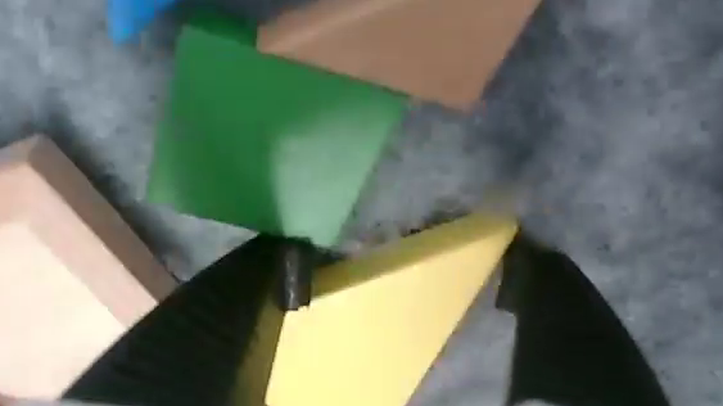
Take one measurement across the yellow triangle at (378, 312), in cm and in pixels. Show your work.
Real size ≈ 3.4 cm
Opposite edges: (318, 270), (439, 354)
Apparent size = √((439 - 318)² + (354 - 270)²) = 147 px
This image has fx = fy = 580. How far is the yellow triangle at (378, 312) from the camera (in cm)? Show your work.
Depth = focal length × real size / apparent size = 580 × 3.4 / 147 = 13.4 cm
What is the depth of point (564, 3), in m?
0.09
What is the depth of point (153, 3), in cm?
8.0
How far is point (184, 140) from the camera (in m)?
0.10
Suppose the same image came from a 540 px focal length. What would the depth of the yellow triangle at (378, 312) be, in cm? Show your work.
Depth = focal length × real size / apparent size = 540 × 3.4 / 147 = 12.5 cm
